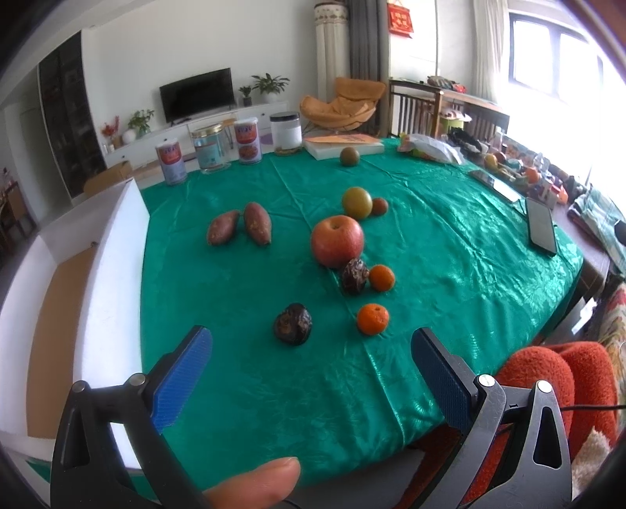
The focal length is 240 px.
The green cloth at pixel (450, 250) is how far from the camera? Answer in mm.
It's roughly 325 mm from the lens.
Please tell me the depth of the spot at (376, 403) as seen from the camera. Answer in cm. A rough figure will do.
About 19 cm from the camera.
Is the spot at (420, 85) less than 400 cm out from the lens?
yes
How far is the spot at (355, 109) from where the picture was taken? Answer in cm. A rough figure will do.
I'd say 177 cm.
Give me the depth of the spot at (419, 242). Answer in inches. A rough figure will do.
13 in from the camera.
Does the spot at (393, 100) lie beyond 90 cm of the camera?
yes
